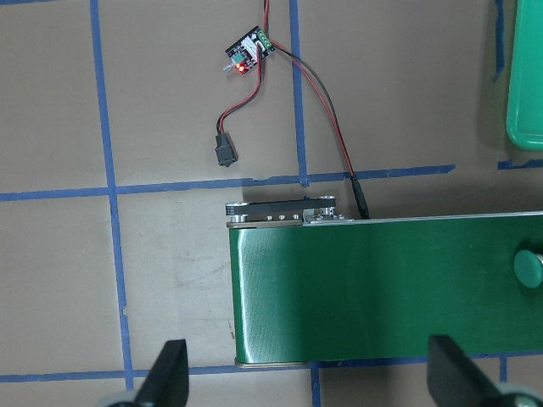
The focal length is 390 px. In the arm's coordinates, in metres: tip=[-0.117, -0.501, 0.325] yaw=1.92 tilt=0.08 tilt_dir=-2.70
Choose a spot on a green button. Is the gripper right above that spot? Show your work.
Green button: pixel (529, 263)
Going straight down, the gripper lands at: (289, 249)
Gap right in the picture ~ 0.247 m
Gap up in the picture ~ -0.018 m
Picture right, in the arm's axes = (cos(yaw), sin(yaw)) = (cos(1.92), sin(1.92)) = (-0.342, 0.940)
Picture up, in the arm's axes = (-sin(yaw), cos(yaw)) = (-0.940, -0.342)
Move = gap right * picture right + gap up * picture up = 0.247 * (-0.342, 0.940) + (-0.018) * (-0.940, -0.342) = (-0.068, 0.238) m
Target = tip + move = (-0.117, -0.501) + (-0.068, 0.238) = (-0.185, -0.263) m
Distance to move = sqrt((-0.068)**2 + 0.238**2) = 0.248 m
Lined up (within 0.02 m)? 0.248 >= 0.02, so no
